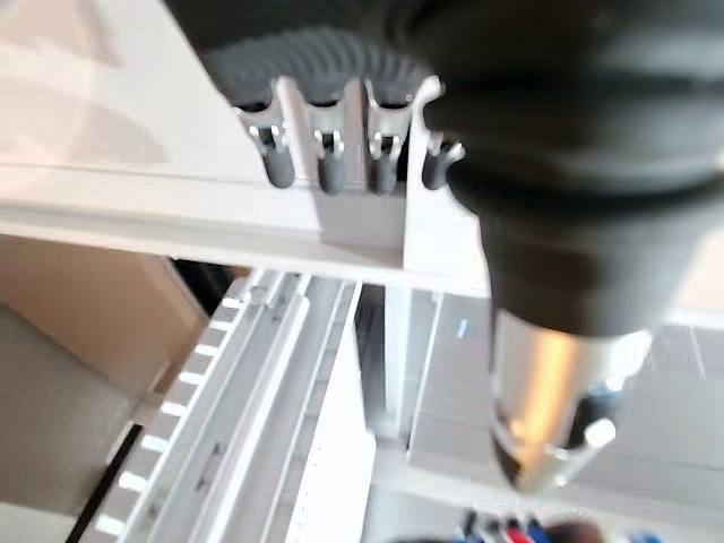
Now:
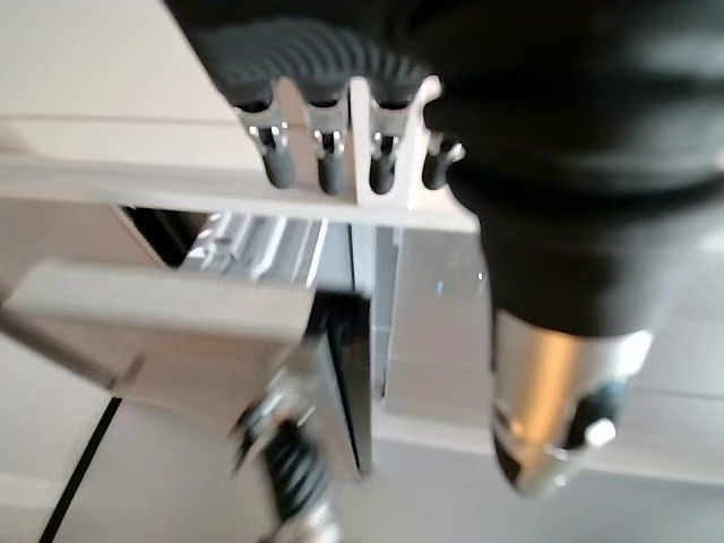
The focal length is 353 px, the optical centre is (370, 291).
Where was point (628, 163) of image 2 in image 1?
on the gripper
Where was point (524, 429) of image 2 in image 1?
on the gripper
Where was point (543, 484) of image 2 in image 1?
on the gripper
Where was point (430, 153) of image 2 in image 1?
on the gripper
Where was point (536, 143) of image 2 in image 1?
on the gripper
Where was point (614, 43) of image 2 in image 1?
on the gripper
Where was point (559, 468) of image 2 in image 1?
on the gripper
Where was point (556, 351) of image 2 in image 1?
on the gripper
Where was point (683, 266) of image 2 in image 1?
on the gripper
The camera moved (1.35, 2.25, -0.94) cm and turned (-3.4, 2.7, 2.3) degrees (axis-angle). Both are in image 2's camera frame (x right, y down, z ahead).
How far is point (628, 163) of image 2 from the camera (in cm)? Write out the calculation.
Same point in image 1: it moves with the camera, so can't triangulate
Depth by eye ≈ 4.5 cm
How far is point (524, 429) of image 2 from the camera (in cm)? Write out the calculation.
Same point in image 1: it moves with the camera, so can't triangulate
Depth by eye ≈ 7.9 cm
